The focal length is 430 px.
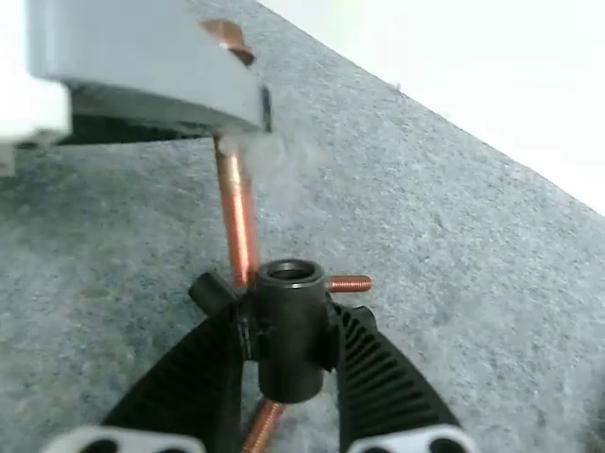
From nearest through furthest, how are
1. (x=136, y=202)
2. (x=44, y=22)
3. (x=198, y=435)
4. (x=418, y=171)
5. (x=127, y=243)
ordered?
(x=44, y=22) → (x=198, y=435) → (x=127, y=243) → (x=136, y=202) → (x=418, y=171)

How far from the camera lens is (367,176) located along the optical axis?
340mm

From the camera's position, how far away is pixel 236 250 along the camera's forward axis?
126 millimetres

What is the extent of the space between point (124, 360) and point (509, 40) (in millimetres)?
412

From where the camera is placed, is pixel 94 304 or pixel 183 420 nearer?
pixel 183 420

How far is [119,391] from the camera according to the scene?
0.594 ft

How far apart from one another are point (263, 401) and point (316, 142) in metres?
0.22

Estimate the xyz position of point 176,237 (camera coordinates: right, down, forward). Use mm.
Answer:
(-78, 6, 242)

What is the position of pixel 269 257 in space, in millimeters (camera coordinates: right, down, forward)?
(-26, 18, 252)

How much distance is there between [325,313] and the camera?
0.380 ft

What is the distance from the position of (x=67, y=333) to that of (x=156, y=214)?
3.24 inches

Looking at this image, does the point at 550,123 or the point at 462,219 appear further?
the point at 550,123

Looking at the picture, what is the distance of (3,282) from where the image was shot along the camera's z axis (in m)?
0.20

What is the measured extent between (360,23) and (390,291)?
0.34 m

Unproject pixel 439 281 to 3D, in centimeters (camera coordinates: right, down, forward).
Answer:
(8.2, 3.6, 27.9)

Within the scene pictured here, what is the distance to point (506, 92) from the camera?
419mm

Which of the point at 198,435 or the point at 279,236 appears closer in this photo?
the point at 198,435

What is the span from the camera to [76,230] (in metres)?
0.23

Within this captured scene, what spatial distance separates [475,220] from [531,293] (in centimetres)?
7.1

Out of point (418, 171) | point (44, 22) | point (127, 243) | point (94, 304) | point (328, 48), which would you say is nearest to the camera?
point (44, 22)

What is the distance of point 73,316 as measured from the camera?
19.6 cm

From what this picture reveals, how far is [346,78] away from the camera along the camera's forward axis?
45.7 centimetres

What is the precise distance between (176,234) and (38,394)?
10.1cm
